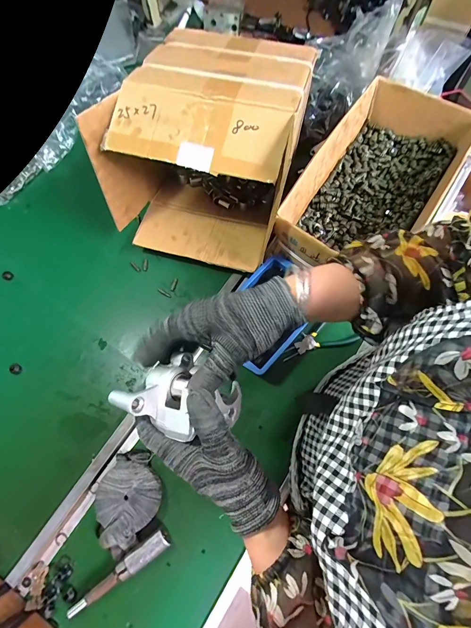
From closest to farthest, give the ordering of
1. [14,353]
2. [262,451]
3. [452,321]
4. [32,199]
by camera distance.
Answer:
1. [452,321]
2. [262,451]
3. [14,353]
4. [32,199]

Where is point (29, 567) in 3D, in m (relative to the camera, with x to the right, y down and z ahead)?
(-0.332, 0.407, 0.503)

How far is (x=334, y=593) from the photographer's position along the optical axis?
0.675ft

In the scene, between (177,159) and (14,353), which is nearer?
(177,159)

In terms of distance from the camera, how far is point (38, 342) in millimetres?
625

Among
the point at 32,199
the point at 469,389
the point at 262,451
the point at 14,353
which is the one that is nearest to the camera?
the point at 469,389

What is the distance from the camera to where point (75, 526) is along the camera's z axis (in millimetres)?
520

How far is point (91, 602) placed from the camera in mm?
466

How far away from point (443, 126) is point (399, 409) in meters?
0.68

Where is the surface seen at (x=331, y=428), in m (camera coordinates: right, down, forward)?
(0.089, 0.106, 0.291)

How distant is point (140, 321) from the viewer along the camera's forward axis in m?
0.63

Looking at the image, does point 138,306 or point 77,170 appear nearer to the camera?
point 138,306

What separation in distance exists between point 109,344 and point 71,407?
13.4 cm

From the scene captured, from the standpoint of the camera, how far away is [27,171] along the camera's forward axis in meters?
0.75

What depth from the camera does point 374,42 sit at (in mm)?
705

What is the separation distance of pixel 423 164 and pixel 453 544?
0.69 metres

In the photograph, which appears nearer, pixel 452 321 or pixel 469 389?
pixel 469 389

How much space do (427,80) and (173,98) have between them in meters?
0.66

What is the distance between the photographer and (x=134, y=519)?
49.2 cm

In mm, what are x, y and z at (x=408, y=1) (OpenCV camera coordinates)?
(321, -580, 580)

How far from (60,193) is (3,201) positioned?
0.417ft

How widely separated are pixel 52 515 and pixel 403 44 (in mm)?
1106

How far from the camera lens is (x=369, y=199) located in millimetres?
645
